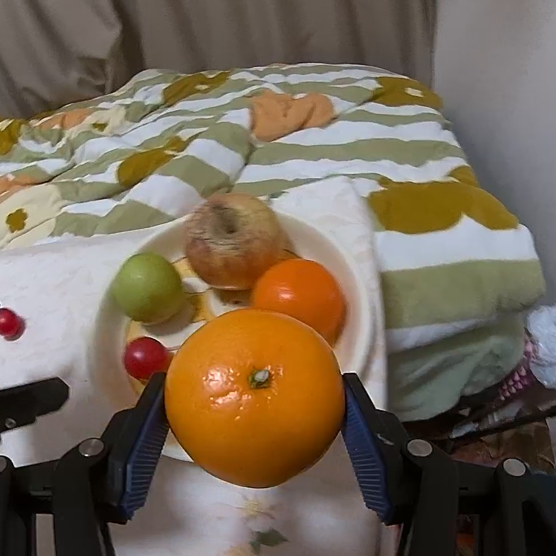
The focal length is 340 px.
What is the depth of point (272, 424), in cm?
8.3
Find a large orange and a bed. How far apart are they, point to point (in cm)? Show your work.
Large orange: pixel (255, 405), depth ≈ 8.4 cm
Bed: pixel (446, 295), depth ≈ 37.9 cm
Offset in the image plane ≈ 24.4 cm
Depth offset = 37.9 − 8.4 = 29.5 cm
Straight-line distance = √(offset in the image plane² + depth offset²) = √(24.4² + 29.5²) = 38.3 cm
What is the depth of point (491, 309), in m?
0.367
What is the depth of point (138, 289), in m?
0.228
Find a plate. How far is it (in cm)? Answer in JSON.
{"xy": [352, 271], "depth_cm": 22.5}
